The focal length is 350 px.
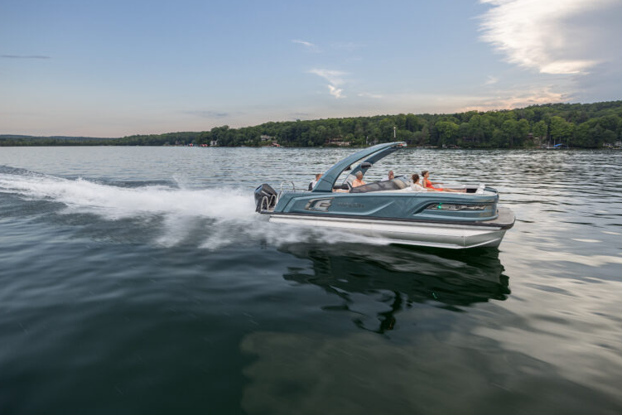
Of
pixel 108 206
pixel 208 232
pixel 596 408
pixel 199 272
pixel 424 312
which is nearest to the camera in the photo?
pixel 596 408

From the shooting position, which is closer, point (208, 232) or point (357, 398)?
point (357, 398)

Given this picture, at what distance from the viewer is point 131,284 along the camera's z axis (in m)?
7.13

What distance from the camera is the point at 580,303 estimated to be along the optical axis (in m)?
6.39

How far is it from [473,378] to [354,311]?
2129 millimetres

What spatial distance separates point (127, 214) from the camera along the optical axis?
14033 mm

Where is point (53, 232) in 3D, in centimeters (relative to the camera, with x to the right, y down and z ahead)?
(-807, 74, 1108)

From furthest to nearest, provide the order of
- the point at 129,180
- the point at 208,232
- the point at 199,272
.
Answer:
the point at 129,180, the point at 208,232, the point at 199,272

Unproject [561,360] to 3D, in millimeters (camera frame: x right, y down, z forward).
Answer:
(3340, 2024, 4760)

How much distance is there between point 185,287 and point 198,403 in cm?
332

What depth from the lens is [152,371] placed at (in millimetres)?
4530

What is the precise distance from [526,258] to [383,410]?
681 centimetres

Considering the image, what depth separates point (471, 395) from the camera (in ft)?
13.5

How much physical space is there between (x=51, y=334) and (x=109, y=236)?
5931mm

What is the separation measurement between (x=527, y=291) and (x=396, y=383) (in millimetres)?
4235

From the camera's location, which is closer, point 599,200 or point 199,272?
point 199,272

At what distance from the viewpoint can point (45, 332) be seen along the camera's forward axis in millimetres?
5394

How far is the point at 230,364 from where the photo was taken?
4.65m

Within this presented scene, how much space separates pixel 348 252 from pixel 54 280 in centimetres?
660

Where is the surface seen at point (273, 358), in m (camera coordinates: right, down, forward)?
(-0.49, 1.98, 4.79)

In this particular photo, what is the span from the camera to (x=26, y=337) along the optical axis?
17.3 feet

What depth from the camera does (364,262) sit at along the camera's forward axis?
8552 mm

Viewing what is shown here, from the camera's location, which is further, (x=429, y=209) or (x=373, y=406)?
(x=429, y=209)
